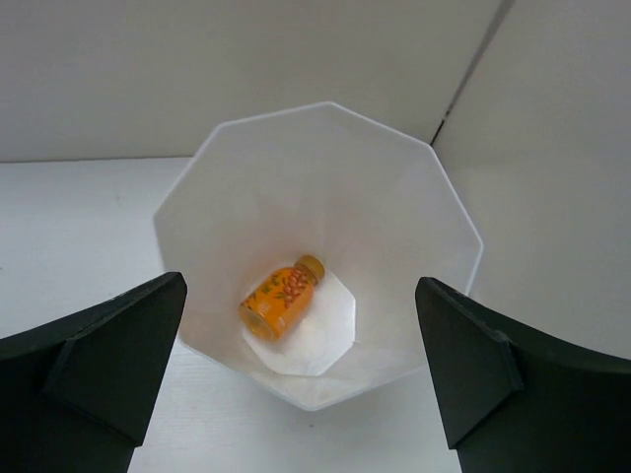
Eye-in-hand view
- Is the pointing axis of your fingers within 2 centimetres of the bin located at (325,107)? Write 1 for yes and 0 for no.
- 0
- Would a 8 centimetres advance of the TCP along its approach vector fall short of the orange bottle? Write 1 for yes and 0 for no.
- 1
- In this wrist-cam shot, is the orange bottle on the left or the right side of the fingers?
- The orange bottle? left.
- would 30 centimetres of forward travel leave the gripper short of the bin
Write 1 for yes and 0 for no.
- 0
